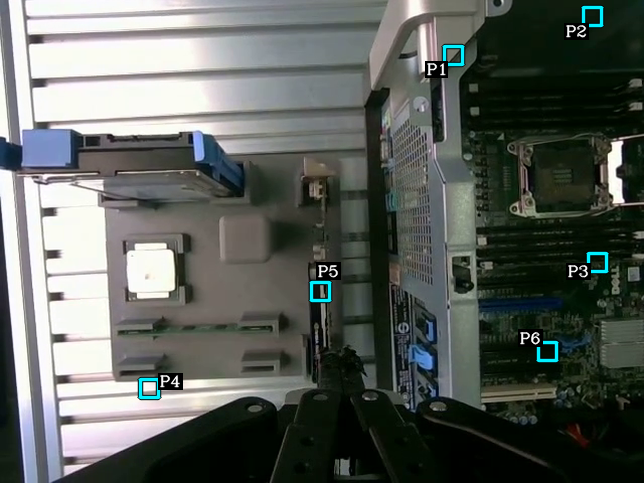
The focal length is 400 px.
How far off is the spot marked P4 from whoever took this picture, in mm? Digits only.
379
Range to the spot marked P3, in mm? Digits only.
365
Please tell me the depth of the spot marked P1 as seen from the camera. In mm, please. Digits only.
211
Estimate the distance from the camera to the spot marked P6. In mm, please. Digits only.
368
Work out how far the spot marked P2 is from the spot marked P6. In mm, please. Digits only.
275
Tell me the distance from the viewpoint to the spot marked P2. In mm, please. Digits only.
247
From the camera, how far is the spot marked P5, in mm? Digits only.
298
